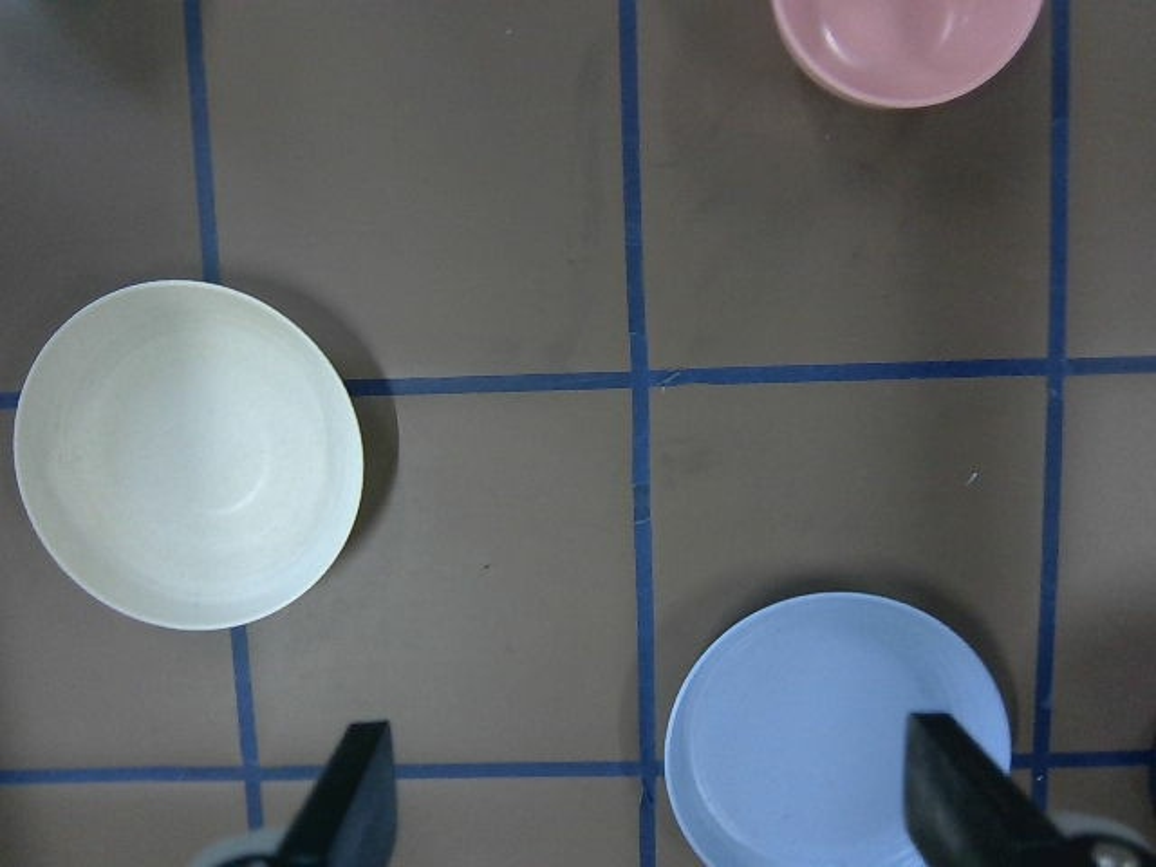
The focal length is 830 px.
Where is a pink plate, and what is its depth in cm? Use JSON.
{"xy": [876, 53], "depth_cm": 45.6}
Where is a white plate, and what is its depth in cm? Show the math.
Pixel: (186, 447)
Edges: (15, 455), (362, 455)
Apparent span = 362 - 15 = 347 px
Real span ~ 19.9 cm
Distance from the camera = focal length * real span / apparent span = 830 * 19.9 / 347 = 47.6 cm
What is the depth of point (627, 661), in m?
0.505
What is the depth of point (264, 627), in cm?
50.7
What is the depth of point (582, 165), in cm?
47.1
